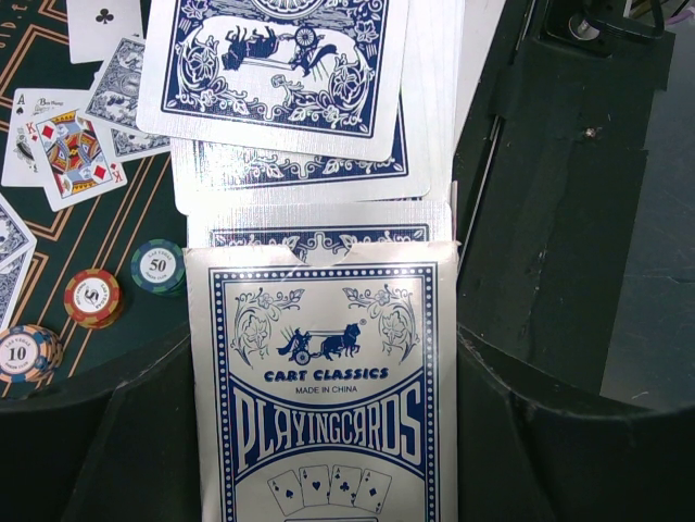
* **est. distance the blue-and-white playing-card box at (320, 402) to the teal chip at (158, 266) (inches):** 10.0
* **the red chip at (92, 297) range from camera (inches):** 12.3
* **the red chip at (92, 297) breadth (inches):** 1.7
* **more distant: the teal chip at (158, 266) or the blue-and-white playing-card box at (320, 402):** teal chip
